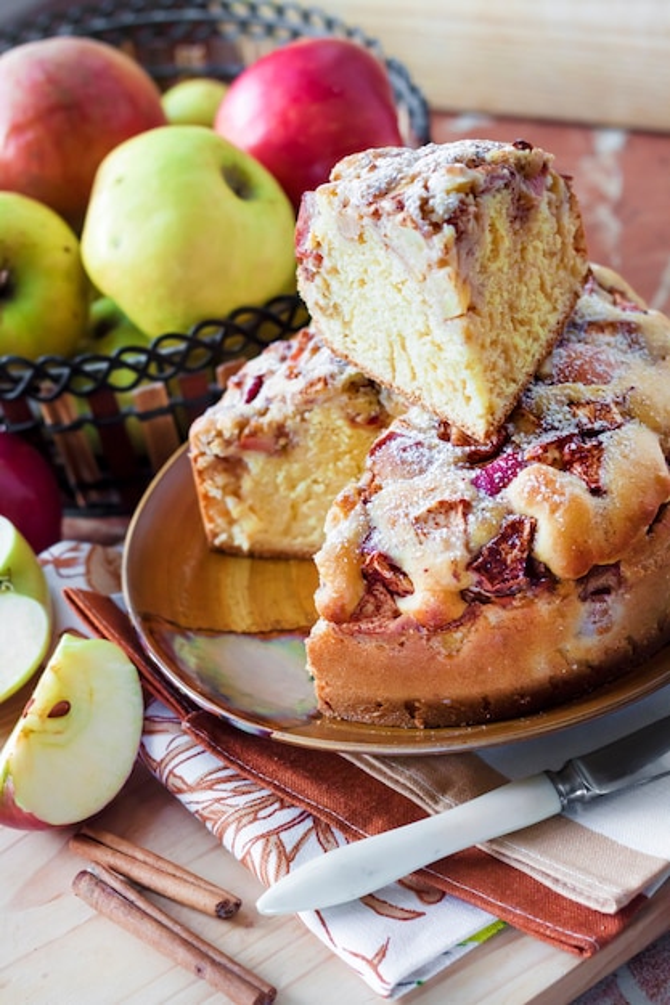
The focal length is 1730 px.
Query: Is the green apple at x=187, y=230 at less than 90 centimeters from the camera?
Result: Yes.
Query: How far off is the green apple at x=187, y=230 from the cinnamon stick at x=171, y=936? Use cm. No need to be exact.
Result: 29 centimeters.
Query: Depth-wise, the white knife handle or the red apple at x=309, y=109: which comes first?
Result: The white knife handle.
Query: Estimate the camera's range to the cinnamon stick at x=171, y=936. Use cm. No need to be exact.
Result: 54 centimeters.
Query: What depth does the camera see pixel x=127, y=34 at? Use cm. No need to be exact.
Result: 96 centimeters.
